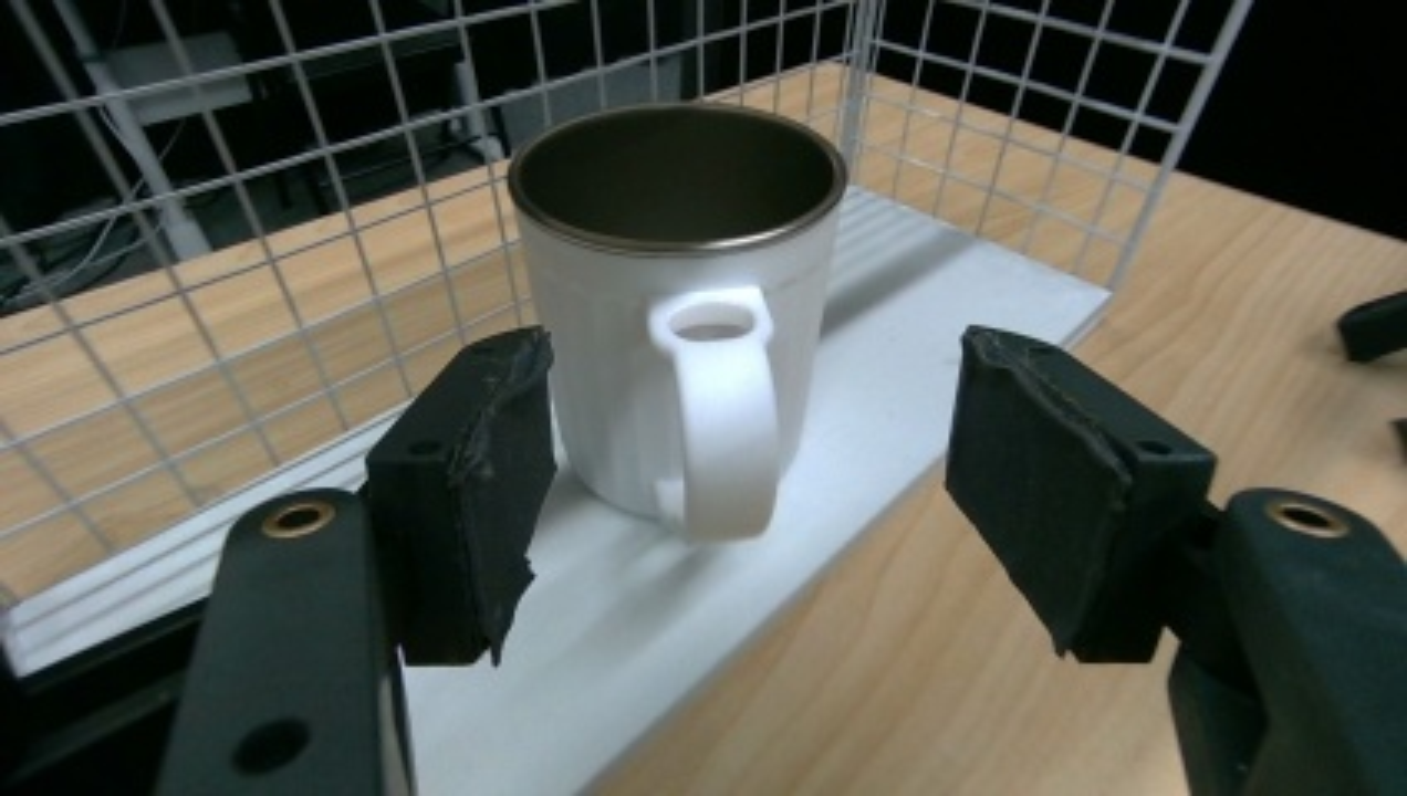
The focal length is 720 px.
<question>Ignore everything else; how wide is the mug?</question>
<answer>7.4 centimeters</answer>
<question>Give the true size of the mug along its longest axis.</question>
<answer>12.3 centimeters</answer>
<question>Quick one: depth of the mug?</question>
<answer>23.1 centimeters</answer>
